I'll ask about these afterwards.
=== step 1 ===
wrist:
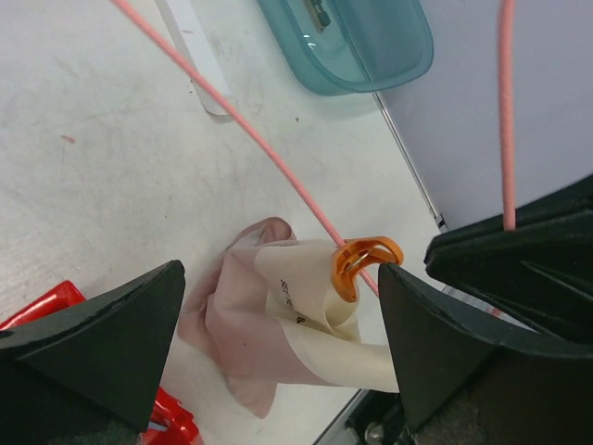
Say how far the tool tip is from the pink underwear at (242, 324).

Approx. 15.3 cm

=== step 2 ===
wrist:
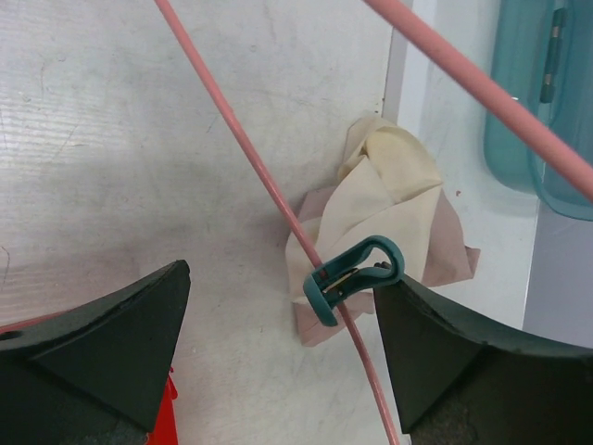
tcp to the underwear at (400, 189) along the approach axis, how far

Approx. 13.0 cm

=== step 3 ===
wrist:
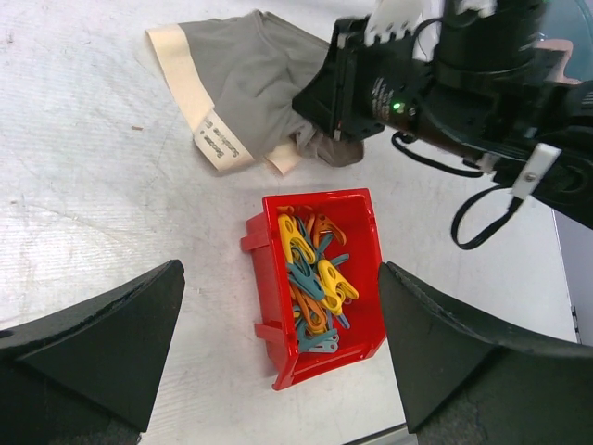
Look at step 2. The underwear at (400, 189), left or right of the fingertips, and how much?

8.9 cm to the right

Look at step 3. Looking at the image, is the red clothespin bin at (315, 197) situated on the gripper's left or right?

Right

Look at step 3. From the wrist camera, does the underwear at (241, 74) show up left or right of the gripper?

Left

